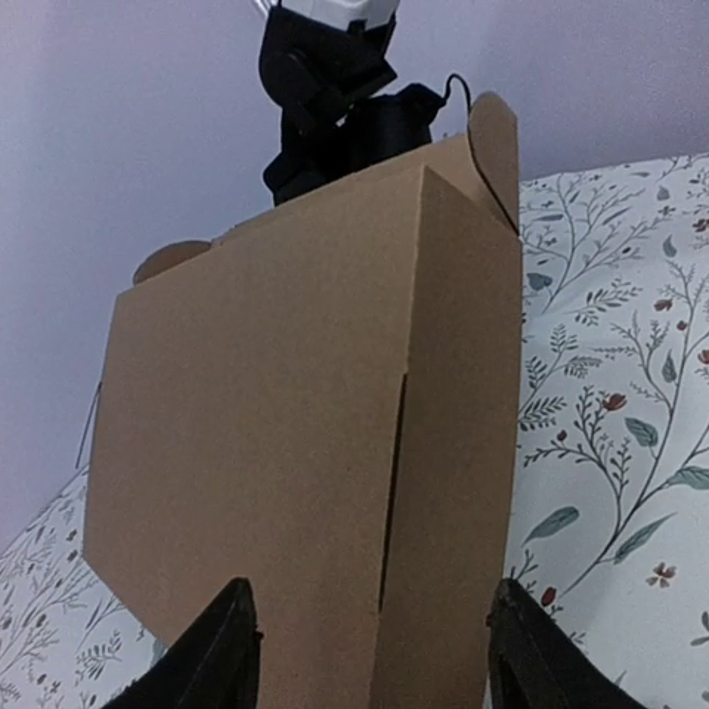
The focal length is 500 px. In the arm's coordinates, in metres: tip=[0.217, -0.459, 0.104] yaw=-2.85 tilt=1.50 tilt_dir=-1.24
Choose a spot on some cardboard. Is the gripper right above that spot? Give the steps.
Cardboard: pixel (309, 402)
Spot straight below the gripper: (448, 673)
Gap right in the picture ≈ -0.014 m
Gap up in the picture ≈ 0.063 m
Picture right, in the arm's axes = (cos(yaw), sin(yaw)) = (cos(-2.85), sin(-2.85)) = (-0.958, -0.287)
Picture up, in the arm's axes = (-sin(yaw), cos(yaw)) = (0.287, -0.958)
Move = gap right × picture right + gap up × picture up = -0.014 × (-0.958, -0.287) + 0.063 × (0.287, -0.958) = (0.031, -0.056) m
Goal = tip + move = (0.217, -0.459) + (0.031, -0.056) = (0.248, -0.515) m
Distance to move = √(0.031² + (-0.056)²) = 0.064 m
Lined up (within 0.02 m)? 0.064 ≥ 0.02, so no
